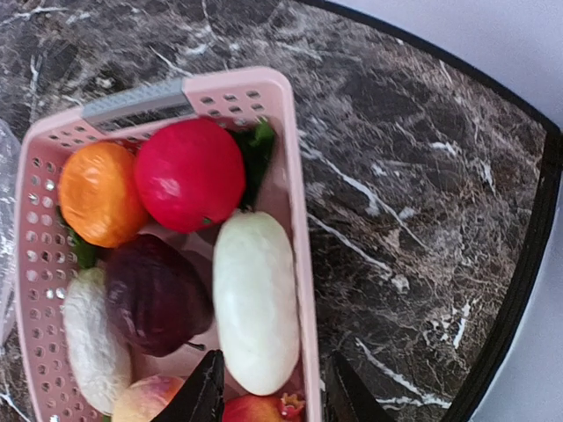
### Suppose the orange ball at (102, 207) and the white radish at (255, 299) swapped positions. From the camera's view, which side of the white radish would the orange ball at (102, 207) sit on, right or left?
right

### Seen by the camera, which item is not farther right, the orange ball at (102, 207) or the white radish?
the orange ball

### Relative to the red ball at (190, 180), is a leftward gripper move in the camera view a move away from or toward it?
toward

